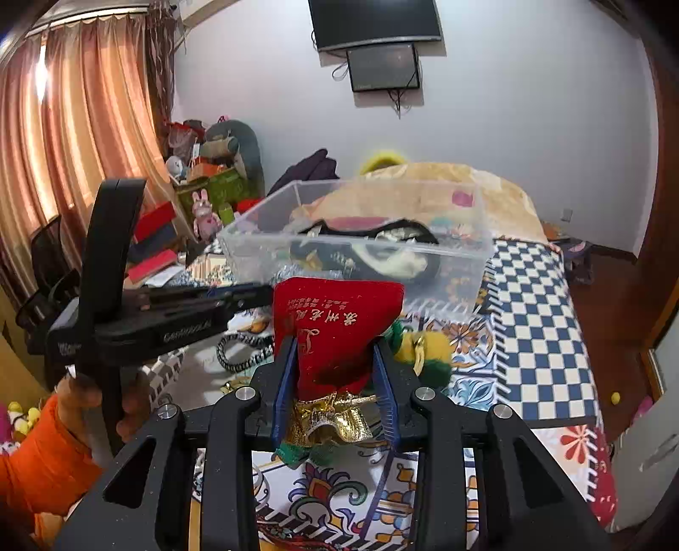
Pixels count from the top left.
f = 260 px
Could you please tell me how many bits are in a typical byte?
Eight bits
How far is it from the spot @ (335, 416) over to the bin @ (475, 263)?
Approx. 0.136 m.
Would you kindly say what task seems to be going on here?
A gripper seems to be picking up a small red pouch with a gold end.
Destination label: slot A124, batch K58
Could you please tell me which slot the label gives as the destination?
The label gives slot A124 as the destination.
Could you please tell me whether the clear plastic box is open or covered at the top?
Open at the top
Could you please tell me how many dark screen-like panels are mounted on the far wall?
There are two dark panels on the far wall.
